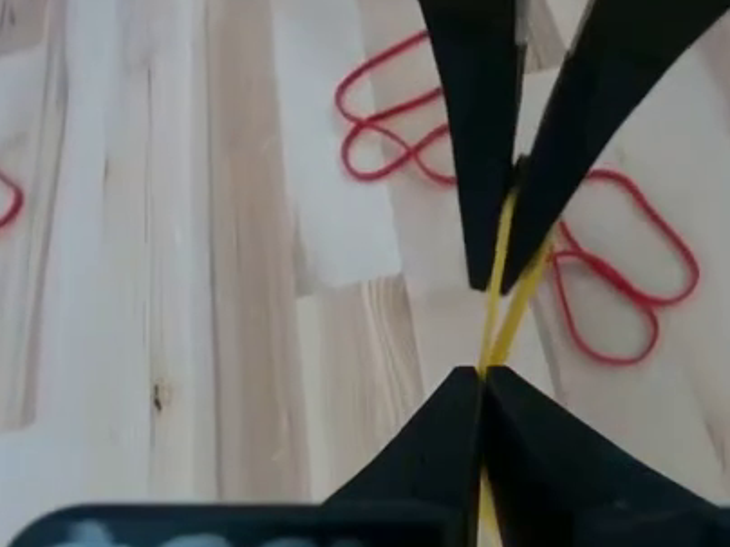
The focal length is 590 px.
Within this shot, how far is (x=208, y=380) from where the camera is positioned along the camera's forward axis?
0.231 metres

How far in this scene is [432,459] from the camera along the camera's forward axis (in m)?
0.069

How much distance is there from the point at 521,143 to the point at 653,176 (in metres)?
0.054

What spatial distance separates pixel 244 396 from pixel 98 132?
0.165 metres

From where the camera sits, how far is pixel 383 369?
8.39 inches

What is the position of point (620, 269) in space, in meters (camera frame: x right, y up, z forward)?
(0.093, 0.001, 0.204)

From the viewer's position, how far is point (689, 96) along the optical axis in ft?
0.740

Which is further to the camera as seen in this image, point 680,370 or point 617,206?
point 617,206

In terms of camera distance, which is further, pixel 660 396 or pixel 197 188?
pixel 197 188

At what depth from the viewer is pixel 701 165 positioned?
0.695 feet

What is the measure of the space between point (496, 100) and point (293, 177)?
166 mm

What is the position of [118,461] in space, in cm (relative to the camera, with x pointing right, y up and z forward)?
(-9.1, -7.0, 22.7)

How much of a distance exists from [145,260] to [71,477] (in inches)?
3.55

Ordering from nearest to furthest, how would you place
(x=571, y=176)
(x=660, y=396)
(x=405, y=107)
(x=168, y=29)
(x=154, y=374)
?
(x=571, y=176) < (x=660, y=396) < (x=154, y=374) < (x=405, y=107) < (x=168, y=29)

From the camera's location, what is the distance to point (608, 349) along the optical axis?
7.62 inches

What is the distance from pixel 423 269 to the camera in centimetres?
22.5

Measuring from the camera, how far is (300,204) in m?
0.254

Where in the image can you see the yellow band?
(488, 345)
